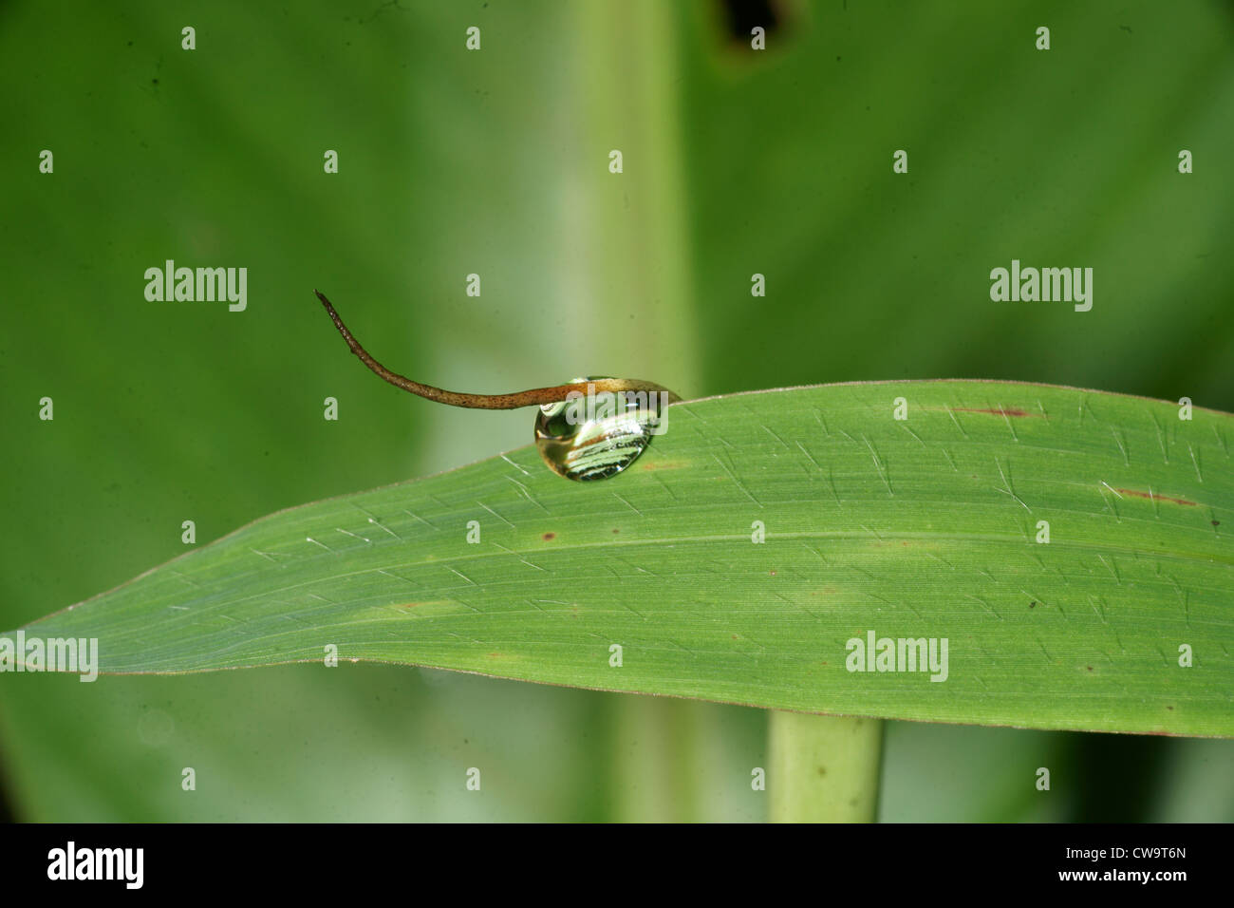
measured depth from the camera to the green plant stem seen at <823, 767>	4.3 centimeters
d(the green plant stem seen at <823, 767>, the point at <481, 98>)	4.8 centimeters
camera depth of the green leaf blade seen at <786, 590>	3.3 centimeters
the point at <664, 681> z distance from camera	3.3 centimeters
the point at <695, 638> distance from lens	3.3 centimeters
